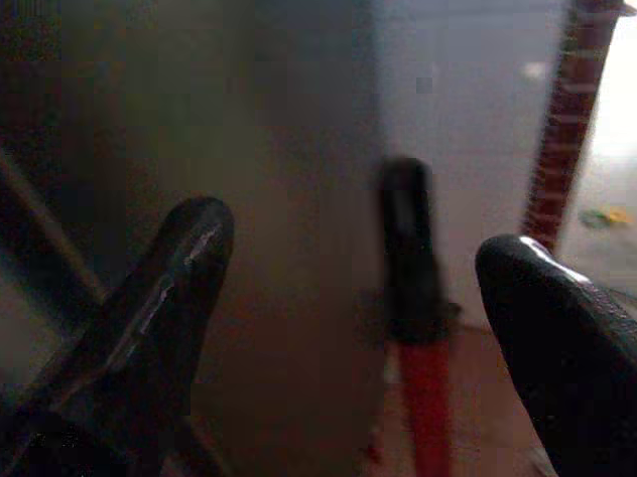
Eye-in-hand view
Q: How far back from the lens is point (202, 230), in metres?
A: 0.085 metres.
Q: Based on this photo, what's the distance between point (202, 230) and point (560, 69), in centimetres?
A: 70.1 centimetres.
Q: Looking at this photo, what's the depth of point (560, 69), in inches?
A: 24.0 inches.
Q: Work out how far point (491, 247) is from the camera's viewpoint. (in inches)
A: 3.7 inches.
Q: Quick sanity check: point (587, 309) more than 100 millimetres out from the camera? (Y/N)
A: N.
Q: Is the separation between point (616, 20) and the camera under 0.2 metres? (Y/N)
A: N.
